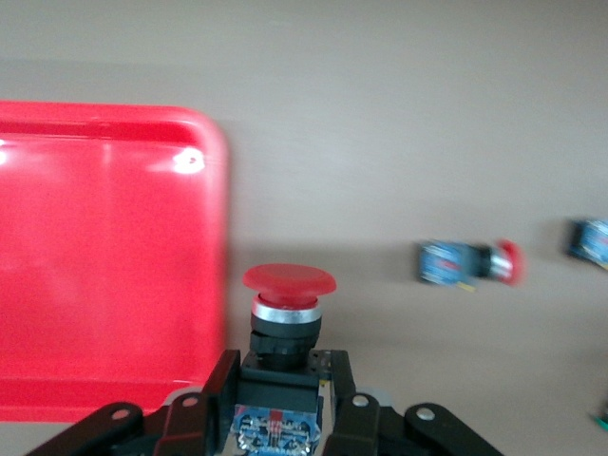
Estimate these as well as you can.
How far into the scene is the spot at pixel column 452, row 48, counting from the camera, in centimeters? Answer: about 31.1 cm
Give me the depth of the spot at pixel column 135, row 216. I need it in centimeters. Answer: about 32.0 cm
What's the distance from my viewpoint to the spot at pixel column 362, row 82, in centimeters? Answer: about 31.4 cm
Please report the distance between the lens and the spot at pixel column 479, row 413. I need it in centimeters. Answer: about 34.0 cm
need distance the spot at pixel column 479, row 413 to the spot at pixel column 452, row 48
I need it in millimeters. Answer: about 329 mm
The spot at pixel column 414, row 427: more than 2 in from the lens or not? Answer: yes
